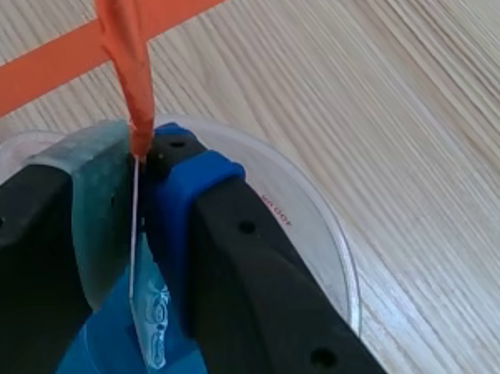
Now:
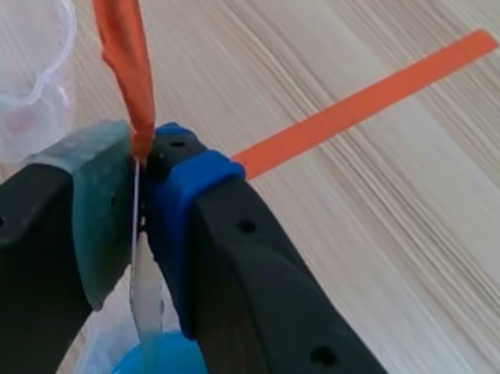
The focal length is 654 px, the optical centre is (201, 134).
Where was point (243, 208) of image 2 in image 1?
on the gripper
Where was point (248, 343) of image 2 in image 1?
on the gripper
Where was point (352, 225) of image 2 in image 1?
[373, 58]
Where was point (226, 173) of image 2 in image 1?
on the gripper
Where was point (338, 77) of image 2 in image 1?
out of view
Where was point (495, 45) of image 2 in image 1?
out of view
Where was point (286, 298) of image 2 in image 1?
on the gripper
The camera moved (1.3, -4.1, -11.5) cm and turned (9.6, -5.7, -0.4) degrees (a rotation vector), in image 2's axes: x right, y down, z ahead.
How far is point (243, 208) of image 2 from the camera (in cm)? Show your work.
Match in image 1: it moves with the camera, so can't triangulate
Depth by eye ≈ 9.4 cm
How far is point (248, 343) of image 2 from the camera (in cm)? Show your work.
Match in image 1: it moves with the camera, so can't triangulate
Depth by eye ≈ 7.3 cm
